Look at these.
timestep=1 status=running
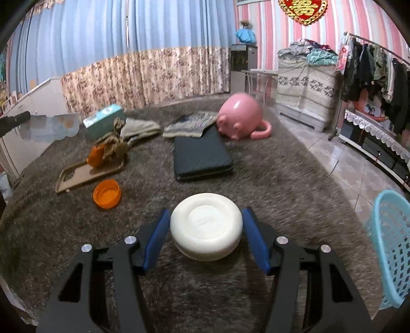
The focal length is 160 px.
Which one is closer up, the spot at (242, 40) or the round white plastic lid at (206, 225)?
round white plastic lid at (206, 225)
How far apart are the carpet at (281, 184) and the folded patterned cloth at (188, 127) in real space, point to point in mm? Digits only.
186
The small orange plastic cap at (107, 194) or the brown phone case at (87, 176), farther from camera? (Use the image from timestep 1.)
brown phone case
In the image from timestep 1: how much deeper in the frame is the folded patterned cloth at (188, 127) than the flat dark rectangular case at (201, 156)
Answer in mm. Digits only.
62
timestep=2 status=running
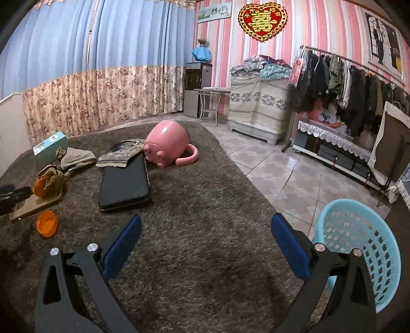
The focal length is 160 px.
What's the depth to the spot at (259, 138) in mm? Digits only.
1904
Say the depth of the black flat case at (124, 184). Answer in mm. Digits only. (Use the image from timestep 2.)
206
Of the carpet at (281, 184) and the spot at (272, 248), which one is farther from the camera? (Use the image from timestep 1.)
carpet at (281, 184)
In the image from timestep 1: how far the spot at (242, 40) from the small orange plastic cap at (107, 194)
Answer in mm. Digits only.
2887
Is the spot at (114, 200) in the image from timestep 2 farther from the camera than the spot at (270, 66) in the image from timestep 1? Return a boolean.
False
